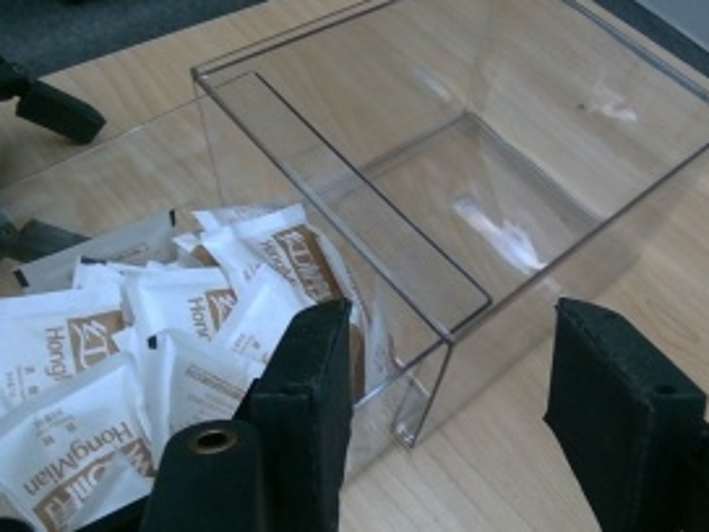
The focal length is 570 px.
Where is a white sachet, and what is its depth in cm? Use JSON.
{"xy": [43, 452], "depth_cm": 18.2}
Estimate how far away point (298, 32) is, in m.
0.246
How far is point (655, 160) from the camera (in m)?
0.303
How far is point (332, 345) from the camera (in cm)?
8.6
